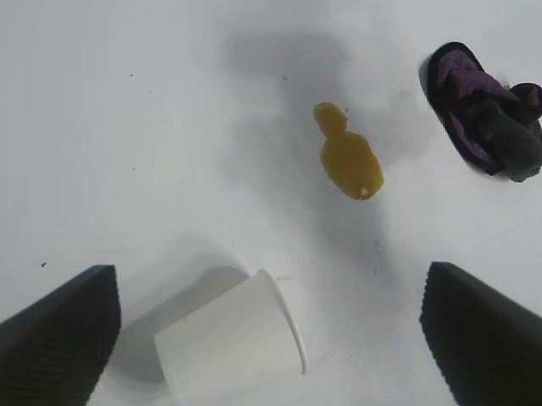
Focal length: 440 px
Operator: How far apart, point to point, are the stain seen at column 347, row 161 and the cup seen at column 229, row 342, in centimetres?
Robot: 18.2 centimeters
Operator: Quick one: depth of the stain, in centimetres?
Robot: 36.3 centimeters
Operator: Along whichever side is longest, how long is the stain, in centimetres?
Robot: 9.1 centimeters
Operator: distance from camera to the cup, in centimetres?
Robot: 24.4 centimeters
